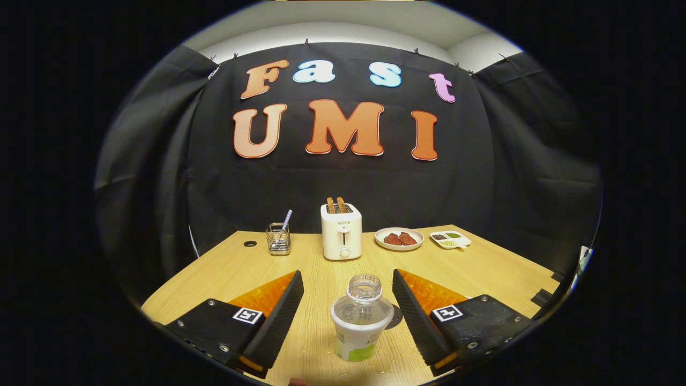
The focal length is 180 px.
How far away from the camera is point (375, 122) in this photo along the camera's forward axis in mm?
735

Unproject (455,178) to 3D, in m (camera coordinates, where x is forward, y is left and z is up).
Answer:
(0.847, -0.602, 0.140)

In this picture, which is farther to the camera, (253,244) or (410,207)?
(410,207)

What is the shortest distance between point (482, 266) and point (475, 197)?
67.6cm

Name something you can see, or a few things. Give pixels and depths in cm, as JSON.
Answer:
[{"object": "toaster", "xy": [341, 231], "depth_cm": 48.6}, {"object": "uncapped bottle", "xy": [360, 316], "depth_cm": 12.3}, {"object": "black cloth wall", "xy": [343, 187], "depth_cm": 75.4}, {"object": "wooden tabletop", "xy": [482, 268], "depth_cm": 37.2}]

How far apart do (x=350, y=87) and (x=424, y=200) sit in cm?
76.0

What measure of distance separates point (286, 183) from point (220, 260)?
455 millimetres

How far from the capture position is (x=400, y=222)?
2.693ft

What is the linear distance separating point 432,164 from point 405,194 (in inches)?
9.62

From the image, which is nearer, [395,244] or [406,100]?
[395,244]

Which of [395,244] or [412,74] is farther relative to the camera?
[412,74]

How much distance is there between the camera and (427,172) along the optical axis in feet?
2.662

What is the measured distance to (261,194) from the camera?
0.726 m

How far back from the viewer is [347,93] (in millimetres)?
708

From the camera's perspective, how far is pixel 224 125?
2.128ft

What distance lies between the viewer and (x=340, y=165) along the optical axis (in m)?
0.735

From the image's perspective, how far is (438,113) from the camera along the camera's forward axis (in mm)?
789

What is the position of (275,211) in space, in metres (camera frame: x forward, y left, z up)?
(0.743, 0.326, -0.059)
